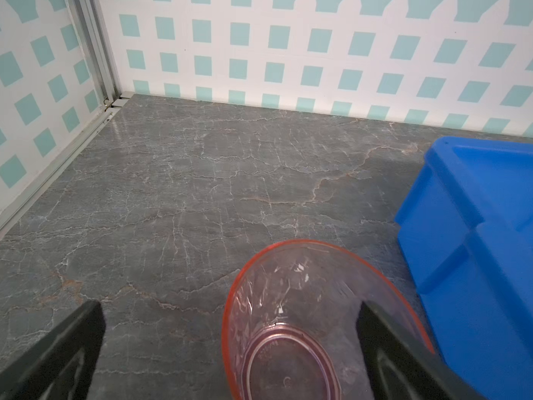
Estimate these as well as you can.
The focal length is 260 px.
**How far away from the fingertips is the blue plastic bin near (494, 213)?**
The gap between the jaw tips and the blue plastic bin near (494, 213) is about 15.6 cm.

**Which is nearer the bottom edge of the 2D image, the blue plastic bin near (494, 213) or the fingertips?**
The fingertips are nearer the bottom of the 2D image than the blue plastic bin near (494, 213).

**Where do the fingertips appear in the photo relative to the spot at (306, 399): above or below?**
The fingertips appear above the spot at (306, 399) in the photo.

